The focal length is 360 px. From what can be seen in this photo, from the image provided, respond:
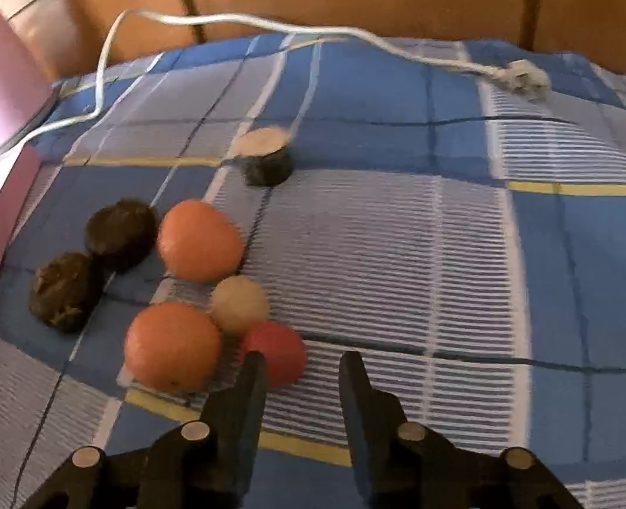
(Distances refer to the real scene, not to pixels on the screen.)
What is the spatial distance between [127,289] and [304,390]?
114 mm

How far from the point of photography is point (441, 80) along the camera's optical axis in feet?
0.747

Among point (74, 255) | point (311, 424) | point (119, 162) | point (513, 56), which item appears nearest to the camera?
point (311, 424)

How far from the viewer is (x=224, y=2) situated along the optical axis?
0.347 m

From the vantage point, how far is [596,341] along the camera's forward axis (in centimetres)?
13.1

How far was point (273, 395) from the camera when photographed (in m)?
0.142

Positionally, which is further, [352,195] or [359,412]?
[352,195]

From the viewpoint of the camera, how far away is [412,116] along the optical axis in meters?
0.233

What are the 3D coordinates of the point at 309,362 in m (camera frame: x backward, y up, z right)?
(-0.149, -0.045, -0.001)

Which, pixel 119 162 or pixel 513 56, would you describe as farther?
pixel 513 56

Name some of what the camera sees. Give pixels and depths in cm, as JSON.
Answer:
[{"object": "pale round fruit", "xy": [240, 305], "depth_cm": 14.7}, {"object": "dark cylinder", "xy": [266, 157], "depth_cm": 20.0}, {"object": "red ball-shaped fruit", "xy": [278, 352], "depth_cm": 13.1}]

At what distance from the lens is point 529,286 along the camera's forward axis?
0.507 ft

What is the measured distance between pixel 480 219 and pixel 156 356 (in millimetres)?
170

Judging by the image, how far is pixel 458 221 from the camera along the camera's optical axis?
0.183 meters

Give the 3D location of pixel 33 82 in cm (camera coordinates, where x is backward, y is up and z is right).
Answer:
(-32.4, 22.4, -35.4)

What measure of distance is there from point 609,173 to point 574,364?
4.83 inches

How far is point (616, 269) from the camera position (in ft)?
0.492
